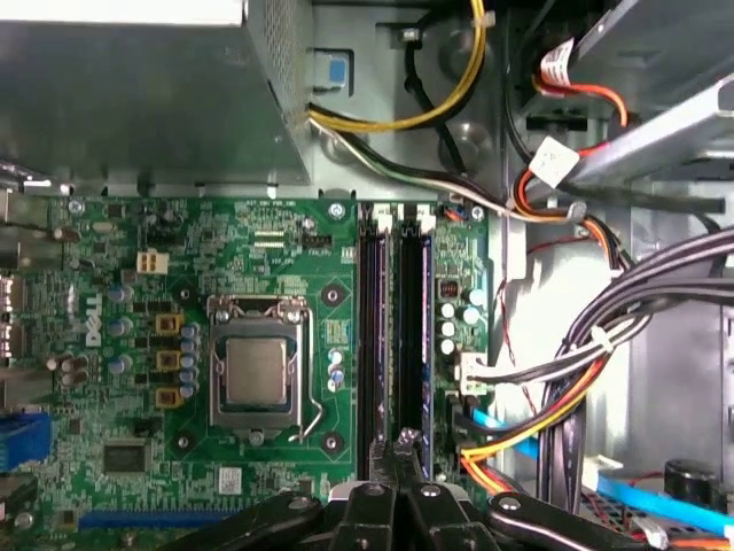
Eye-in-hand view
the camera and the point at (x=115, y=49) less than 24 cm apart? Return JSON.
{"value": true}
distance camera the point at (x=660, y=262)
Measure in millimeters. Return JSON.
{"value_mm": 176}
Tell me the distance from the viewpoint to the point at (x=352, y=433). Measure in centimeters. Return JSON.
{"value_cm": 23.3}
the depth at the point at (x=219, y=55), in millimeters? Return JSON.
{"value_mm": 105}
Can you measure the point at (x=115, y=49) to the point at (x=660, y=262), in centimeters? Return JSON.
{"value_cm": 19.2}
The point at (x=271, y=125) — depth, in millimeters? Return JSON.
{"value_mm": 153}
